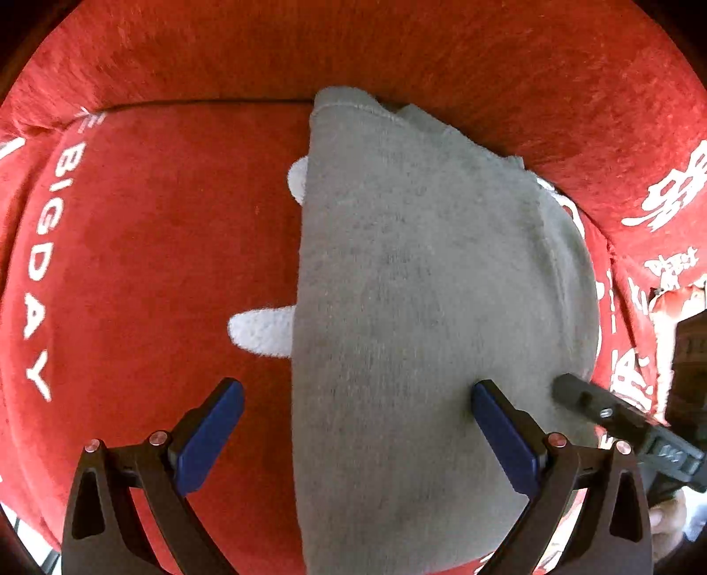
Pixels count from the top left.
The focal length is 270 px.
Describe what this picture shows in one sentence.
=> A grey piece of folded cloth lies on a red padded surface with white lettering and shapes, with dark gripper fingers with blue pads near the bottom and part of another dark mechanical gripper at the right.
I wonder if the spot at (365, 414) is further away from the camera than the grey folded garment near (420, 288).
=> Nope
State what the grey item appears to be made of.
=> It appears to be made of soft fabric.
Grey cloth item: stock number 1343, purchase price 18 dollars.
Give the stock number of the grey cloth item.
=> The stock number of the grey cloth item is 1343.
